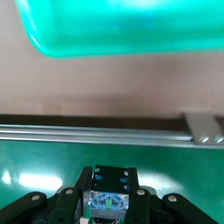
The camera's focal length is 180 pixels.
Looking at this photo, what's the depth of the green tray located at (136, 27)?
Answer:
Around 19.7 cm.
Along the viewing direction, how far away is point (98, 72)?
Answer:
Around 23.4 cm.
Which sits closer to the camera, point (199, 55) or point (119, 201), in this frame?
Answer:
Point (119, 201).
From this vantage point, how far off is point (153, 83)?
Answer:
Around 22.7 cm.
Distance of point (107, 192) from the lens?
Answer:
Around 13.0 cm.
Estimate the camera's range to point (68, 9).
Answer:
Around 20.2 cm.
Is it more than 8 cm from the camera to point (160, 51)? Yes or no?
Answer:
Yes.
